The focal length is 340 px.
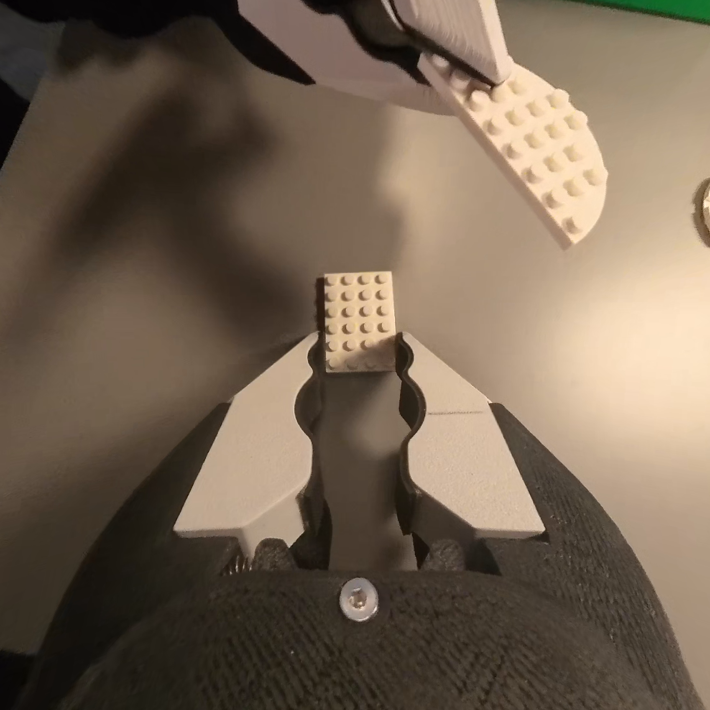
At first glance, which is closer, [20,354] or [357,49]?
[357,49]

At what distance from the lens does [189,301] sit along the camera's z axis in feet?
0.536

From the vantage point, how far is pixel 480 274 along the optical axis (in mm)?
165

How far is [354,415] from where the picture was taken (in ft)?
0.484

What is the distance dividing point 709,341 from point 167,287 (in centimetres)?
25.7

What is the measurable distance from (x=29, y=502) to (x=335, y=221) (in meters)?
0.182

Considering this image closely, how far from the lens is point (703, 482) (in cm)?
13.7

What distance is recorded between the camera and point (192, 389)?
15.2 centimetres

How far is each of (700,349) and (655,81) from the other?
16.0 centimetres

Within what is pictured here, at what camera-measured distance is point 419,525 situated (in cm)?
7.2

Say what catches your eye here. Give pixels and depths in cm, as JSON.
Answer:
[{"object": "cream rectangular plate", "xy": [359, 312], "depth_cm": 15.8}, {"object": "grey table", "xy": [525, 356], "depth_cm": 15.3}]

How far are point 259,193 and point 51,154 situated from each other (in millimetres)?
114

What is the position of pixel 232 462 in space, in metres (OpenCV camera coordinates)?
(-0.028, 0.025, 0.077)

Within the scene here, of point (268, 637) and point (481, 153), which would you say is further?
point (481, 153)

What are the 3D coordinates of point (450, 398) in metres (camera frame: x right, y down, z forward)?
(0.028, 0.013, 0.095)

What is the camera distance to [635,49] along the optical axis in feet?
0.659

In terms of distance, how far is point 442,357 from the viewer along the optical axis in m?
0.154

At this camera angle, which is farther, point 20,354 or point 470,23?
point 20,354
